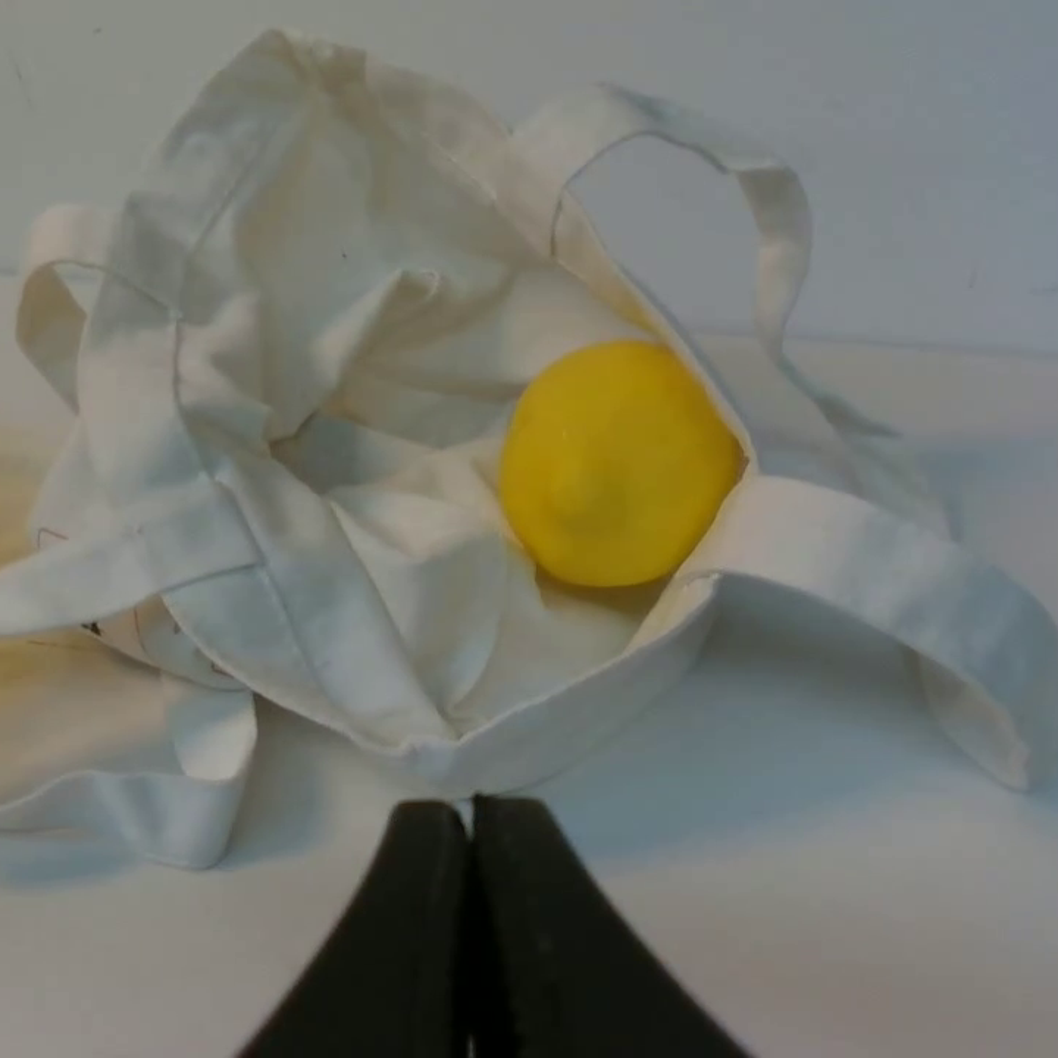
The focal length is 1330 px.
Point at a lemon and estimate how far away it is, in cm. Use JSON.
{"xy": [623, 457], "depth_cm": 33.8}
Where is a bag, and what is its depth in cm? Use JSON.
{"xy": [348, 262], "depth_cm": 46.8}
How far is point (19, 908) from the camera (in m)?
0.319
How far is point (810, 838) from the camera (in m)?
0.334
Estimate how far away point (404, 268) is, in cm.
46.6
